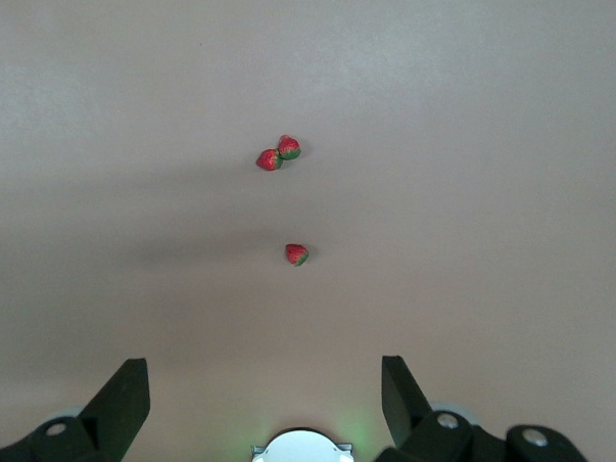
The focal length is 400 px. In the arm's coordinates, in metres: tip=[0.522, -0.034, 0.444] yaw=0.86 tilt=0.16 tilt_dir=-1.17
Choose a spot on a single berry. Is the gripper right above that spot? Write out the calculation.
Single berry: pixel (295, 253)
Spot straight below the gripper: (303, 179)
Error right in the picture ≈ -0.012 m
Error up in the picture ≈ -0.112 m
Picture right, in the arm's axes = (cos(yaw), sin(yaw)) = (cos(0.86), sin(0.86)) = (0.652, 0.758)
Picture up, in the arm's axes = (-sin(yaw), cos(yaw)) = (-0.758, 0.652)
Move = error right × picture right + error up × picture up = -0.012 × (0.652, 0.758) + (-0.112) × (-0.758, 0.652) = (0.077, -0.082) m
Target = tip + move = (0.522, -0.034) + (0.077, -0.082) = (0.599, -0.116) m
Length of the move = √(0.077² + (-0.082)²) = 0.112 m
Lined up (within 0.02 m)? 0.112 ≥ 0.02, so no
